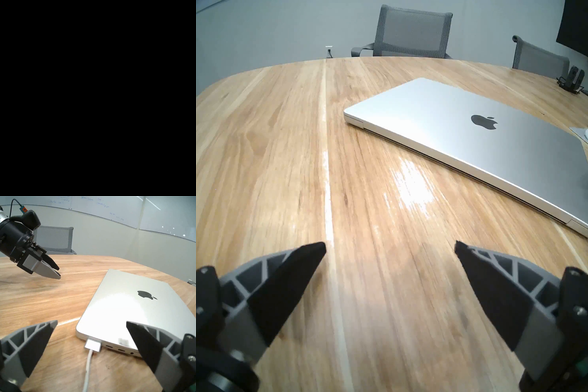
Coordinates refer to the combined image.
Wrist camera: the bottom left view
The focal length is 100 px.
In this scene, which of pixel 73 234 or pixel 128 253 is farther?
pixel 128 253

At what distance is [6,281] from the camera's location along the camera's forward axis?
22.2cm

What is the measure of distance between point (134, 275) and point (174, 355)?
0.33 m

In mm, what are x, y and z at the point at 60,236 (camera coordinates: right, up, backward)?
(-420, 663, -1120)

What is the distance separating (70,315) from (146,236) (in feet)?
9.64

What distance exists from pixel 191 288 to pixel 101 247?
204.2 cm

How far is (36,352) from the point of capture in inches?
2.78

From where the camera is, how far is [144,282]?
12.76 inches

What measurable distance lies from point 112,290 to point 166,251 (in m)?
2.56

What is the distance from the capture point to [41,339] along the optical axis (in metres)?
0.08

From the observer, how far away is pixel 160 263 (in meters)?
2.29

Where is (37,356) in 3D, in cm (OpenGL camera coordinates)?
(-4.7, -4.9, -7.2)

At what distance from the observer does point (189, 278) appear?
1.85m

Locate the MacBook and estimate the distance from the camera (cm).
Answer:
(139, 308), 18.9 cm

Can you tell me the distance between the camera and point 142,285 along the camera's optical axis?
0.966ft

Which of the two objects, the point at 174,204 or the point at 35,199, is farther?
the point at 174,204

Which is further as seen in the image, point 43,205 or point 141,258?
point 141,258

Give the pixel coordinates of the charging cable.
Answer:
[88, 364]

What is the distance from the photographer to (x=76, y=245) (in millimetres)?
1875
